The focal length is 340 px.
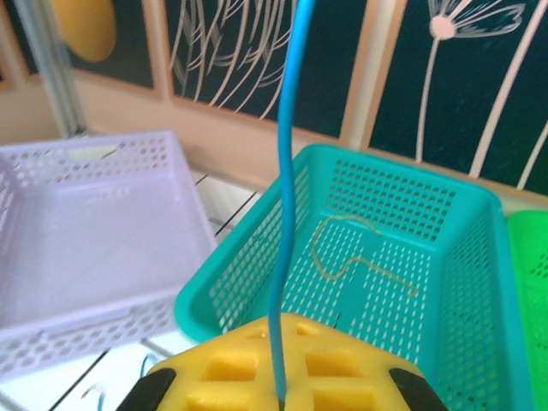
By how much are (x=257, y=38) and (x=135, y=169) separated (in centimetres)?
28.9

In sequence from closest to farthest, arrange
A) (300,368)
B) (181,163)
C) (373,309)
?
(300,368), (373,309), (181,163)

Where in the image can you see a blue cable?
[287, 171]

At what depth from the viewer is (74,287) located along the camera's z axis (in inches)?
15.49

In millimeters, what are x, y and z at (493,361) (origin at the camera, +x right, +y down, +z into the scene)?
(174, 121, 265)

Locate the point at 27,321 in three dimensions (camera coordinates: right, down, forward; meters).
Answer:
(-0.261, 0.119, 0.355)

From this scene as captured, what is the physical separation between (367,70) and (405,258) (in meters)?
0.26

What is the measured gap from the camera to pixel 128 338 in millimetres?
337

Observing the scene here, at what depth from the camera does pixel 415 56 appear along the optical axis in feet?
1.32

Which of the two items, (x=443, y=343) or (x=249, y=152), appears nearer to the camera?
(x=443, y=343)

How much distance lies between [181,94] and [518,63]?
0.48 m

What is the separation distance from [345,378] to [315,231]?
442mm

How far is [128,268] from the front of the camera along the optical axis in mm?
421

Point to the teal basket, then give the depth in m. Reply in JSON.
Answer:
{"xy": [248, 282], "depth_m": 0.363}

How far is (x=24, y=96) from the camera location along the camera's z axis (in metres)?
0.65

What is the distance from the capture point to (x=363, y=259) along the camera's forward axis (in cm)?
45.9

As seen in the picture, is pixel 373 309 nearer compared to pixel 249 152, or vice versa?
pixel 373 309

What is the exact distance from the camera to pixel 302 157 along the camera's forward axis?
0.47 metres

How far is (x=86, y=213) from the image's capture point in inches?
19.54

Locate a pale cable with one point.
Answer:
[357, 258]
